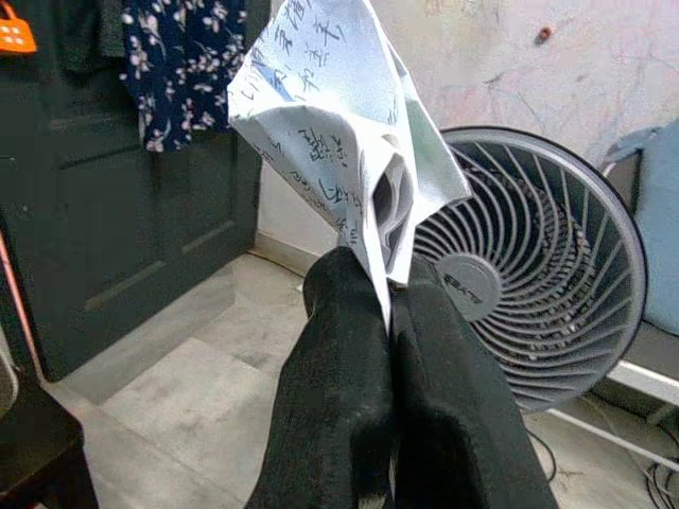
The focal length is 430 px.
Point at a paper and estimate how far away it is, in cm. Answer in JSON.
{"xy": [341, 76], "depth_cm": 10.1}
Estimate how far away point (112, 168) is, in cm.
87.2
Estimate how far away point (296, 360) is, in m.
0.065
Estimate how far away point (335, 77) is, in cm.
10.2
